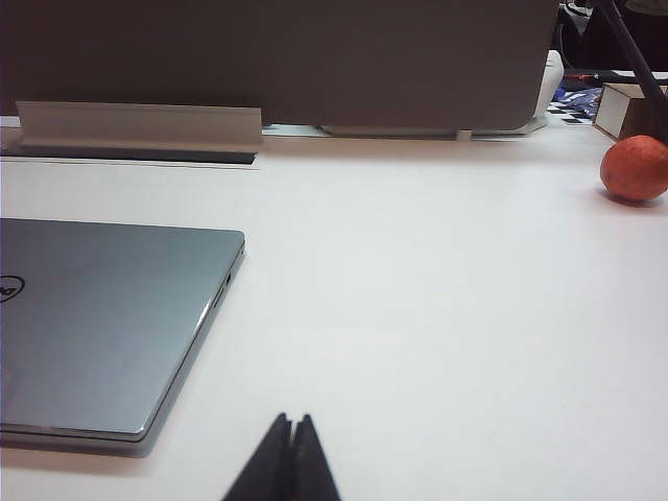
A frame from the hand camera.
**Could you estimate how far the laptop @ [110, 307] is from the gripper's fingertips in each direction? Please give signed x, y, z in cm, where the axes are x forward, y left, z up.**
(24.5, 15.5, -0.5)

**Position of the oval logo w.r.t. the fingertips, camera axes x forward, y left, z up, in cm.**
(26.6, 24.0, 1.0)

